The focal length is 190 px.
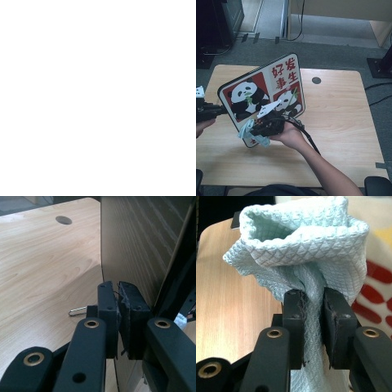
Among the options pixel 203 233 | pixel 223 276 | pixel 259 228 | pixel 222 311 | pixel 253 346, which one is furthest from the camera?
pixel 203 233

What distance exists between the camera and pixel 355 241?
2.89 inches

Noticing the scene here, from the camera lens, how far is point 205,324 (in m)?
0.237

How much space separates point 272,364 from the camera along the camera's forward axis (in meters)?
0.055

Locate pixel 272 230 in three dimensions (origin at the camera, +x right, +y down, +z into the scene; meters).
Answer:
(-0.010, -0.030, 0.087)

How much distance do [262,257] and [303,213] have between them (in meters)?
0.026

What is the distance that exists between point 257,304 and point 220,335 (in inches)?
2.26

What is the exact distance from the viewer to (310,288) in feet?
0.305

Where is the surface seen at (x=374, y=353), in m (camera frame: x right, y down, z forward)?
(0.025, 0.019, 0.059)

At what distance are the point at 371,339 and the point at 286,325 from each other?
0.106ft

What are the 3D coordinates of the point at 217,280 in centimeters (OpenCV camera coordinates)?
(-11.2, -1.9, 27.2)

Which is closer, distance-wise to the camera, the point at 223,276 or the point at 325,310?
the point at 325,310

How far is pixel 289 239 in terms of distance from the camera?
0.074 metres

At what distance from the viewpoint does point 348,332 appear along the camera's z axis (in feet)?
0.240

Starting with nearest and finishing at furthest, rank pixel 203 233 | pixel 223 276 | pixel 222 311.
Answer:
pixel 222 311
pixel 223 276
pixel 203 233

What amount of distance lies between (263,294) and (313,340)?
0.531ft

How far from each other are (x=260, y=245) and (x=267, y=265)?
11mm

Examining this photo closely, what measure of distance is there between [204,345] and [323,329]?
0.185 metres

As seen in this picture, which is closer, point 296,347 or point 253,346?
point 296,347

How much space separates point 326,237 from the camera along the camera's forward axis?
0.072 m

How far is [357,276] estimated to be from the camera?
88 mm

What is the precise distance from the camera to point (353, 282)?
0.090 m
